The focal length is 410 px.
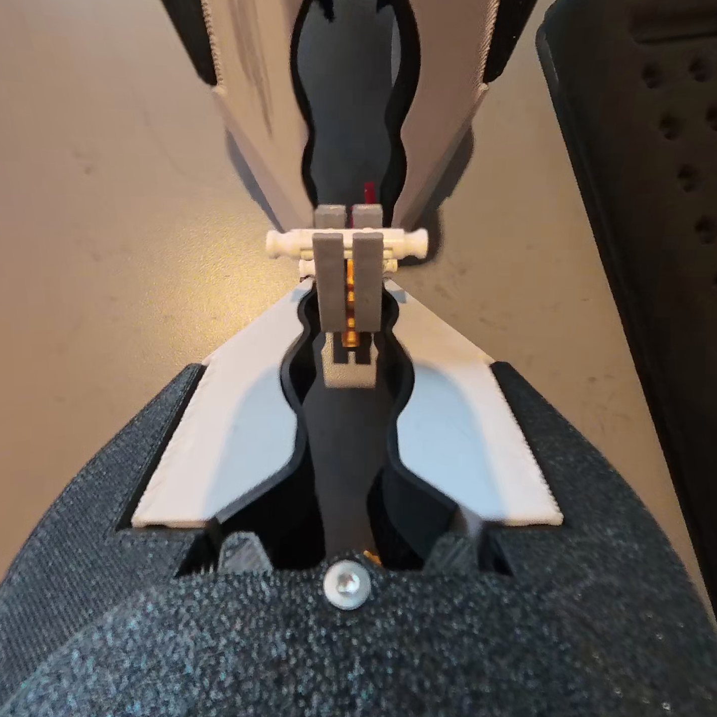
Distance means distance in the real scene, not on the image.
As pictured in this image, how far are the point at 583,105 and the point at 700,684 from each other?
0.612ft

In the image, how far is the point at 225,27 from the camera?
0.09m

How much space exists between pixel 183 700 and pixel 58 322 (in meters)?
0.14

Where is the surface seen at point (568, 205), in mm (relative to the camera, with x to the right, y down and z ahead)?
(90, -66, 168)

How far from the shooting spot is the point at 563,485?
70mm

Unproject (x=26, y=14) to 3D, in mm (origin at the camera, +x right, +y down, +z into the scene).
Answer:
(-123, -128, 139)

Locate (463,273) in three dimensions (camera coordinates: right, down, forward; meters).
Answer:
(0.042, -0.035, 0.161)

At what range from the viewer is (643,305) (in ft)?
0.53

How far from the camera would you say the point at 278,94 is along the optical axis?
0.319ft

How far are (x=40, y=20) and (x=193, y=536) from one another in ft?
0.64

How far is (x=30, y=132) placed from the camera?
13.9 cm

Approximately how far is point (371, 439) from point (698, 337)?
5.07 inches

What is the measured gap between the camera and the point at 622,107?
6.01 inches

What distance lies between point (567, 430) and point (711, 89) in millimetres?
178

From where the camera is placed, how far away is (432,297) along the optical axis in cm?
15.9

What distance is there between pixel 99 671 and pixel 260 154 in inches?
4.30

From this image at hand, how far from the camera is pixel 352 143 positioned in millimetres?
156

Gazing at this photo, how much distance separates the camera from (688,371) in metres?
0.16
